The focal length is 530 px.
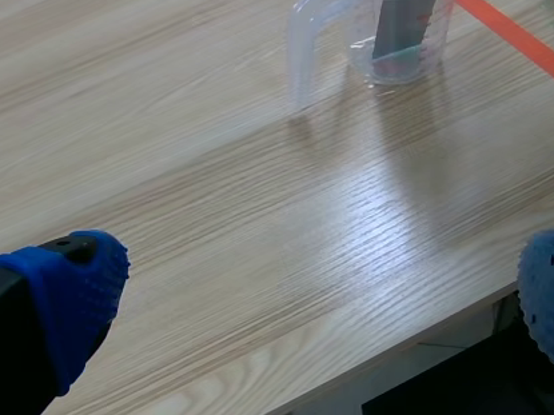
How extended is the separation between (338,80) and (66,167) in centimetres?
22.9

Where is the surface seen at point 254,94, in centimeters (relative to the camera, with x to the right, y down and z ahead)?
(-1.8, -9.2, 43.4)

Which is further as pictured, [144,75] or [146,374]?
[144,75]

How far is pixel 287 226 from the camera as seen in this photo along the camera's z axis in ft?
1.152

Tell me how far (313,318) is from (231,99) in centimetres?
20.7

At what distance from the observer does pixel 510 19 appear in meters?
0.434

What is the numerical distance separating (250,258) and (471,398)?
0.282 meters

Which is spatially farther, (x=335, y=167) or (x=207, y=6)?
(x=207, y=6)

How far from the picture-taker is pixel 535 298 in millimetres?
106

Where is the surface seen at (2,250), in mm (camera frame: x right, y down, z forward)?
(-201, 31, 381)

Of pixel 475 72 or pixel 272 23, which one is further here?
pixel 272 23

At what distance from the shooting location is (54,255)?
9.1 cm

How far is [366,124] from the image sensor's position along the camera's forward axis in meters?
0.393

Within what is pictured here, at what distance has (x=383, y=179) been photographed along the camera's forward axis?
360 millimetres

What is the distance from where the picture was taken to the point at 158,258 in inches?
13.92

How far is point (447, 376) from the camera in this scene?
1.622 ft

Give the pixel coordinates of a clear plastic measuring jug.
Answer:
(365, 15)

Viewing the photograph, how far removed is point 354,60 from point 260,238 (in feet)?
0.525
